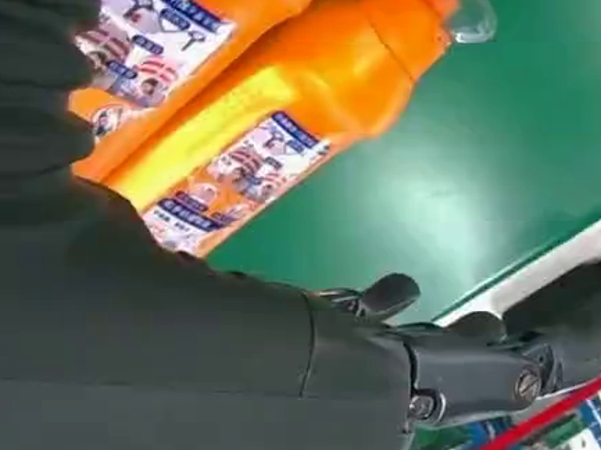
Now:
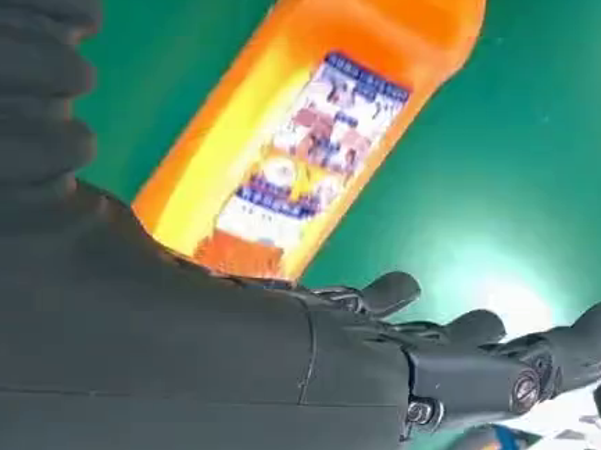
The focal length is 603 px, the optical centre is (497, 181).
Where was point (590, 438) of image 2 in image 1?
hidden
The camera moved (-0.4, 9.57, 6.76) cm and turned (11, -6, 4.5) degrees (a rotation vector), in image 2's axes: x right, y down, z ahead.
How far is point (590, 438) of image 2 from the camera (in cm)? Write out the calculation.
In image 1: hidden, so can't triangulate
Estimated depth ≈ 96.7 cm
